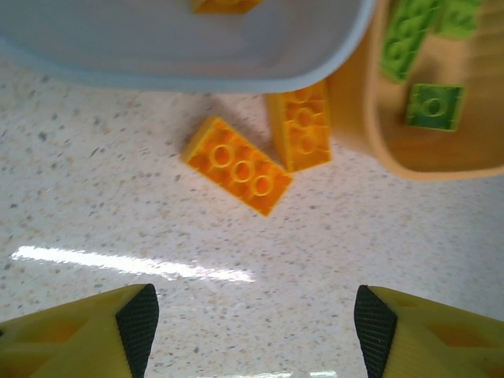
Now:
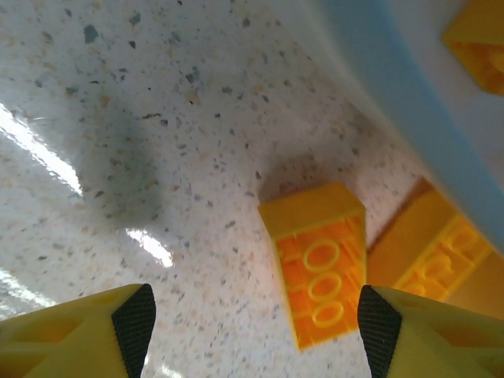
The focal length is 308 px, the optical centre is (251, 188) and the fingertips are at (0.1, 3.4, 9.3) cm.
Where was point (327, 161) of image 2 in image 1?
[197, 110]
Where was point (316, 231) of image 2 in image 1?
[206, 145]
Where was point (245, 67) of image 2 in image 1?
[116, 99]
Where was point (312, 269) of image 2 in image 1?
[225, 166]
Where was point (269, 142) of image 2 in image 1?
[159, 123]
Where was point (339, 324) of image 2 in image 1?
[275, 185]
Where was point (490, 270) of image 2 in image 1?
[336, 93]
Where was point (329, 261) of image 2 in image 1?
[229, 155]
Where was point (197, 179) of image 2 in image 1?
[140, 165]
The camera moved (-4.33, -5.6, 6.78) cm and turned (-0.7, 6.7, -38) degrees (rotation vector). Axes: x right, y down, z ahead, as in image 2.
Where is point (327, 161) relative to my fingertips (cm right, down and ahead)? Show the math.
Match in image 1: (197, 110)
Lens distortion: small
With the camera's turn undone = (197, 110) rotated by (0.7, -6.7, 38) degrees = (224, 76)
Disparity in x = 224 - 327 = -103 px
Pixels from centre = 224 - 251 = -27 px
Depth = (focal length * move right - pixels from centre * move ahead) / disparity = (308 * (-4.33) - (-27) * 6.78) / (-103) = (-1333.64 - (-183.06)) / (-103) = -1150.58 / (-103) = 11.2 cm
Right of the camera = (x - centre x) * depth / focal length = (327 - 251) * 11.2 / 308 = 2.8 cm
Down from the camera = (y - centre y) * depth / focal length = (161 - 188) * 11.2 / 308 = -1.0 cm
Offset = (right, down, depth) - fingertips = (2.8, -1.0, 11.2) - (0.1, 3.4, 9.3) = (2.7, -4.4, 1.9) cm
Between the fingers? no
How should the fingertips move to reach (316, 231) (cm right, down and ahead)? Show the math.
Match in image 1: (206, 145)
Lens distortion: small
With the camera's turn undone = (206, 145) rotated by (0.7, -6.7, 38) degrees = (209, 110)
Disparity in y = 110 - 231 = -121 px
Pixels from centre = 110 - 188 = -78 px
Depth = (focal length * move down - pixels from centre * move ahead) / disparity = (308 * (-5.6) - (-78) * 6.78) / (-121) = (-1724.8 - (-528.84)) / (-121) = -1195.96 / (-121) = 9.9 cm
Right of the camera = (x - centre x) * depth / focal length = (316 - 251) * 9.9 / 308 = 2.1 cm
Down from the camera = (y - centre y) * depth / focal length = (231 - 188) * 9.9 / 308 = 1.4 cm
Offset = (right, down, depth) - fingertips = (2.1, 1.4, 9.9) - (0.1, 3.4, 9.3) = (2.0, -2.0, 0.6) cm
Between the fingers? maybe
